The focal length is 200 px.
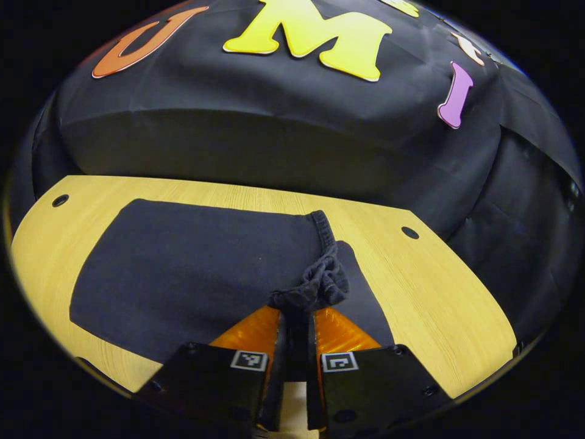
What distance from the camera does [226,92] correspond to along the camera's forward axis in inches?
10.85

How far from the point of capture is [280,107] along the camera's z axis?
313mm

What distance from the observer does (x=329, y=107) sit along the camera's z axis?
325 millimetres

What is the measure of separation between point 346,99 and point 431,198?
417 mm

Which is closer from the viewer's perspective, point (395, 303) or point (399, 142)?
point (395, 303)

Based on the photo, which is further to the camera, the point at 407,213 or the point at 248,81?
the point at 407,213

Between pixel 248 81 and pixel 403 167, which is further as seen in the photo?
pixel 403 167

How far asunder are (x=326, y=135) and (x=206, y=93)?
0.861 ft

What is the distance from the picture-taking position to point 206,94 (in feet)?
0.879

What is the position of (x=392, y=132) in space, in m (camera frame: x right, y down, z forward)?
(0.221, -0.225, 0.359)

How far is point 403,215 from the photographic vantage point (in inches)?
18.49

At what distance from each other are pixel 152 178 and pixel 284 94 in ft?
1.098

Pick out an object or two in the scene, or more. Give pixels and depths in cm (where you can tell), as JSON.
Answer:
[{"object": "dark jeans", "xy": [184, 268]}, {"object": "wooden table", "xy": [439, 286], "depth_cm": 25.7}]

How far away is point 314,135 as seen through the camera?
1.172ft

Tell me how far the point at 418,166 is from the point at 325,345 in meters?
0.521

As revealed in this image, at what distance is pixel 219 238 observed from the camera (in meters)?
0.214

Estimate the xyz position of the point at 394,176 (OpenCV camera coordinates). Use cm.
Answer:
(25.5, -12.5, 43.3)

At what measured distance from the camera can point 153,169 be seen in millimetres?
329
